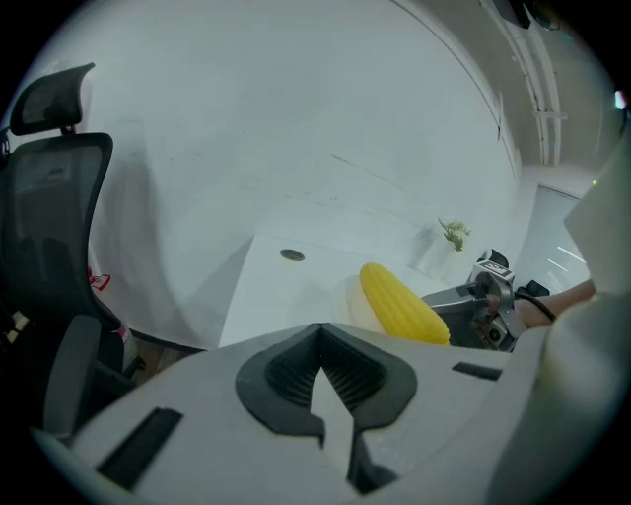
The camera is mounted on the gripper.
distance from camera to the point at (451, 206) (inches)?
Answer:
Close to 26.5 in.
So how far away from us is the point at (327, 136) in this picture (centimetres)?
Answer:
I'd estimate 41.5 cm.
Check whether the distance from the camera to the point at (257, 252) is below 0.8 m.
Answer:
yes
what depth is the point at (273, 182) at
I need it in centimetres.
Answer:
Roughly 43.6 cm.
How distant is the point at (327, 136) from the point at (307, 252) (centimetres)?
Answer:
Around 39.7 cm.
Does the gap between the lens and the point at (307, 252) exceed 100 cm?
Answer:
no
